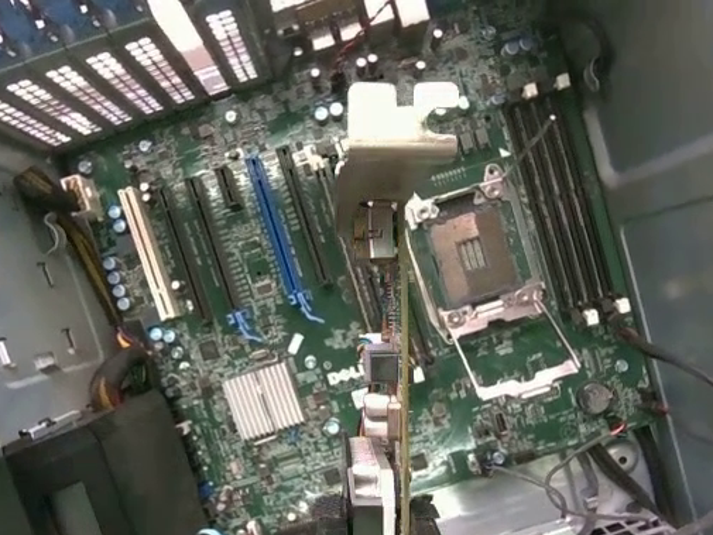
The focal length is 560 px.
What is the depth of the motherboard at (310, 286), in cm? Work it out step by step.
True span ≈ 30.5 cm
Edge pixels: (148, 337), (600, 198)
Apparent span = √((600 − 148)² + (337 − 198)²) = 473 px
Distance from the camera = focal length × true span / apparent span = 560 × 30.5 / 473 = 36.1 cm
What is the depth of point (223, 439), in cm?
37.3
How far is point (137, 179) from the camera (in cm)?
35.7
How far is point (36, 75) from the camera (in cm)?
25.9
